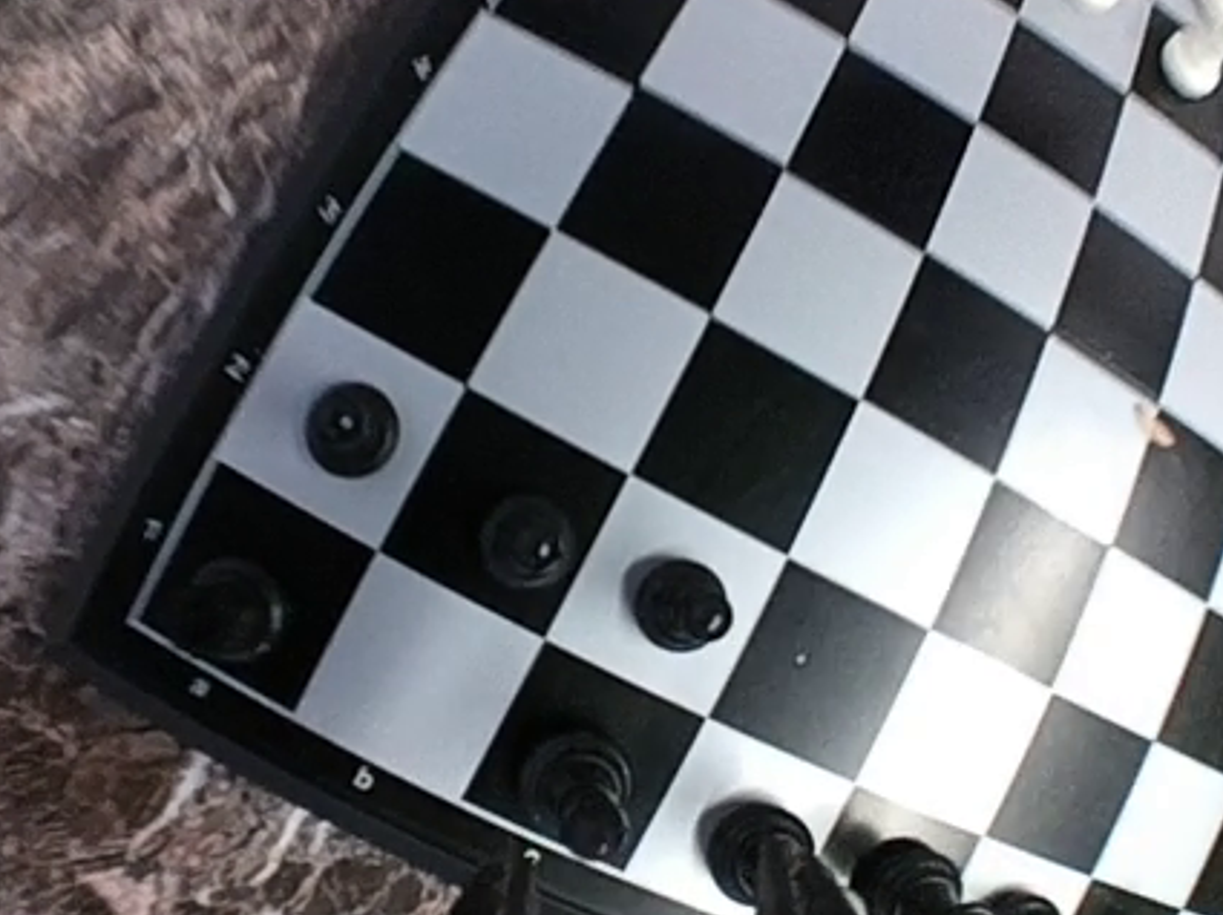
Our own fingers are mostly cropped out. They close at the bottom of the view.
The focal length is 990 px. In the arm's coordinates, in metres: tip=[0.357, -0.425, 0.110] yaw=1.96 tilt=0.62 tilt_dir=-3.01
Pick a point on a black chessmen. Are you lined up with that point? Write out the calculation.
Black chessmen: pixel (576, 775)
Where the gripper would land if lowered straight down: (576, 771)
Error right in the picture: about 0.001 m
Error up in the picture: about -0.001 m
Picture right, in the arm's axes = (cos(yaw), sin(yaw)) = (cos(1.96), sin(1.96)) = (-0.379, 0.925)
Picture up, in the arm's axes = (-sin(yaw), cos(yaw)) = (-0.925, -0.379)
Move = error right * picture right + error up * picture up = 0.001 * (-0.379, 0.925) + (-0.001) * (-0.925, -0.379) = (0.001, 0.001) m
Goal = tip + move = (0.357, -0.425) + (0.001, 0.001) = (0.358, -0.424) m
Distance to move = sqrt(0.001^2 + 0.001^2) = 0.001 m
Lined up (within 0.02 m)? 0.001 < 0.02, so yes
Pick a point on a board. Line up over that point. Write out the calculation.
Board: pixel (749, 225)
Where the gripper would land if lowered straight down: (576, 771)
Error right in the picture: about 0.032 m
Error up in the picture: about 0.095 m
Picture right, in the arm's axes = (cos(yaw), sin(yaw)) = (cos(1.96), sin(1.96)) = (-0.379, 0.925)
Picture up, in the arm's axes = (-sin(yaw), cos(yaw)) = (-0.925, -0.379)
Move = error right * picture right + error up * picture up = 0.032 * (-0.379, 0.925) + 0.095 * (-0.925, -0.379) = (-0.100, -0.006) m
Goal = tip + move = (0.357, -0.425) + (-0.100, -0.006) = (0.257, -0.431) m
Distance to move = sqrt((-0.100)^2 + (-0.006)^2) = 0.100 m
Already lined up (within 0.02 m)? 0.100 >= 0.02, so no
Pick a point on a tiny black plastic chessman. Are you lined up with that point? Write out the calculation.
Tiny black plastic chessman: pixel (231, 614)
Where the gripper would land if lowered straight down: (576, 771)
Error right in the picture: about -0.056 m
Error up in the picture: about 0.026 m
Picture right, in the arm's axes = (cos(yaw), sin(yaw)) = (cos(1.96), sin(1.96)) = (-0.379, 0.925)
Picture up, in the arm's axes = (-sin(yaw), cos(yaw)) = (-0.925, -0.379)
Move = error right * picture right + error up * picture up = -0.056 * (-0.379, 0.925) + 0.026 * (-0.925, -0.379) = (-0.003, -0.062) m
Goal = tip + move = (0.357, -0.425) + (-0.003, -0.062) = (0.354, -0.487) m
Distance to move = sqrt((-0.003)^2 + (-0.062)^2) = 0.062 m
Lined up (within 0.02 m)? 0.062 >= 0.02, so no
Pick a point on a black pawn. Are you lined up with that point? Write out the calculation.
Black pawn: pixel (680, 602)
Where the gripper would land if lowered straight down: (576, 771)
Error right in the picture: about 0.018 m
Error up in the picture: about 0.028 m
Picture right, in the arm's axes = (cos(yaw), sin(yaw)) = (cos(1.96), sin(1.96)) = (-0.379, 0.925)
Picture up, in the arm's axes = (-sin(yaw), cos(yaw)) = (-0.925, -0.379)
Move = error right * picture right + error up * picture up = 0.018 * (-0.379, 0.925) + 0.028 * (-0.925, -0.379) = (-0.033, 0.006) m
Goal = tip + move = (0.357, -0.425) + (-0.033, 0.006) = (0.324, -0.419) m
Distance to move = sqrt((-0.033)^2 + 0.006^2) = 0.034 m
Lined up (within 0.02 m)? 0.034 >= 0.02, so no
